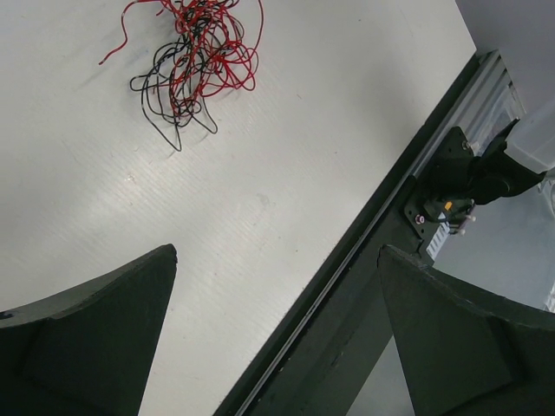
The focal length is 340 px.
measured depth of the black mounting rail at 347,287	44 cm
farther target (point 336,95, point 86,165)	point 336,95
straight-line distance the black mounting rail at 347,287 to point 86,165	33 cm
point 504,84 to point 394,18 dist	31 cm
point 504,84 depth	64 cm
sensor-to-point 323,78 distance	42 cm
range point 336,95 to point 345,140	6 cm
